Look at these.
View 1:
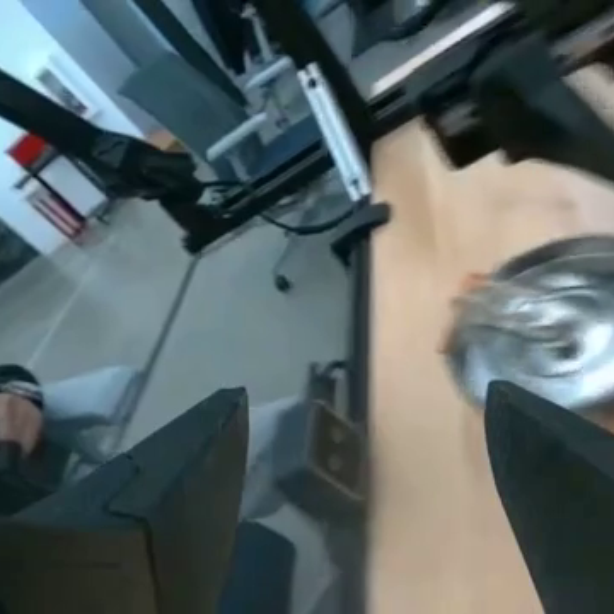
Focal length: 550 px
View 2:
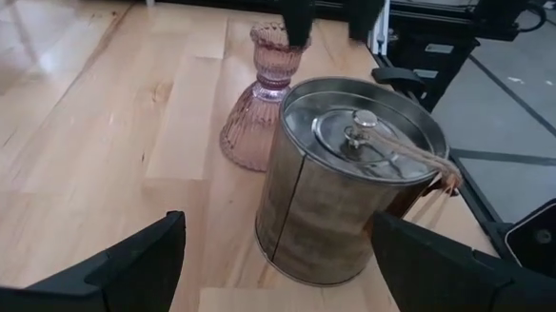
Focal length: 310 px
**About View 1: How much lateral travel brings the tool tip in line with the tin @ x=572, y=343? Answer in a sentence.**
To be in line with the tin @ x=572, y=343, the fingertips should slide 6.6 cm right.

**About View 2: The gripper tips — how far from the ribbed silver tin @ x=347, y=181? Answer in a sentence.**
The gap from the gripper tips to the ribbed silver tin @ x=347, y=181 is around 3.3 cm.

